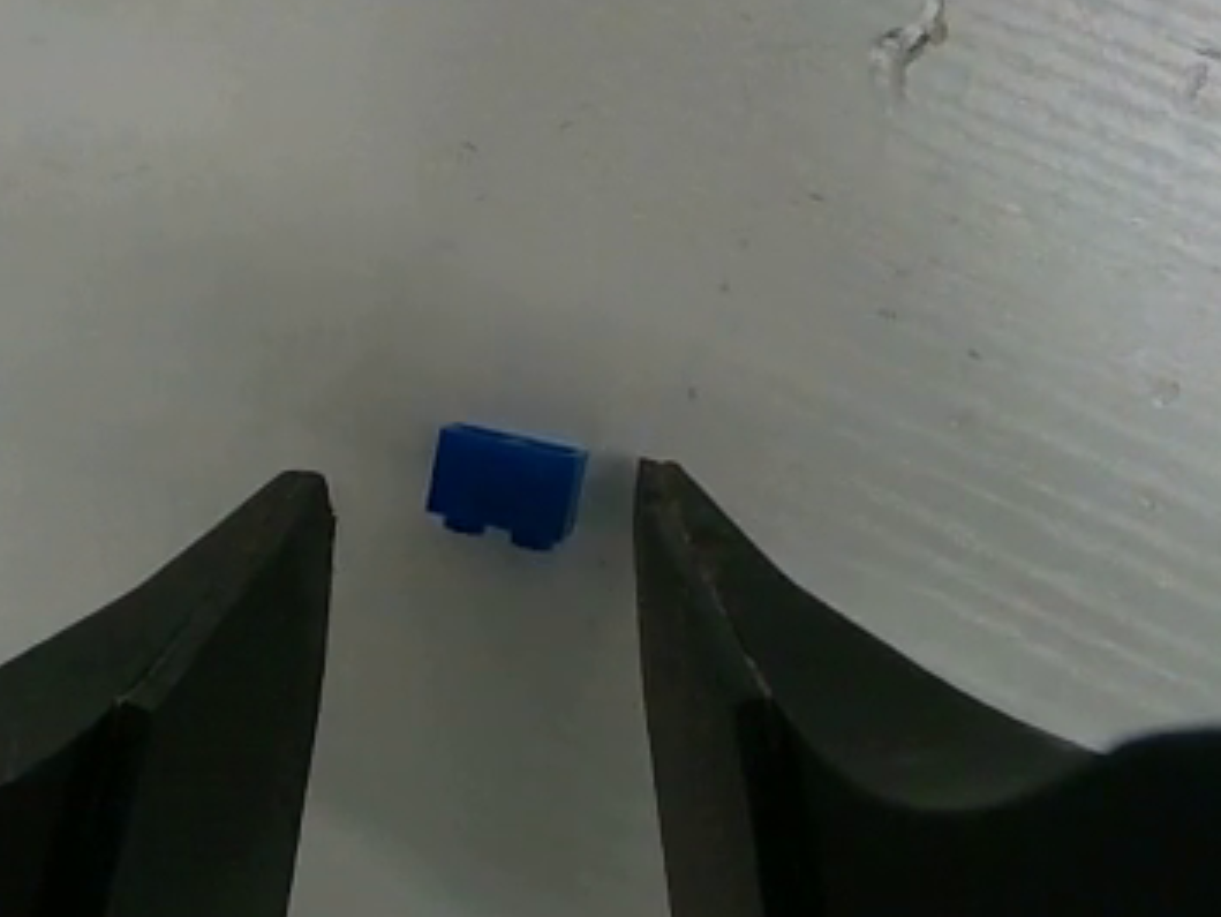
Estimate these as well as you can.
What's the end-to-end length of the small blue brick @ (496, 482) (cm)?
That's around 1.7 cm.

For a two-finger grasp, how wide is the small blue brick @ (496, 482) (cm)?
Somewhere near 1.1 cm.

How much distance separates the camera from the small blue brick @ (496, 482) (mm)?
I'd estimate 153 mm.

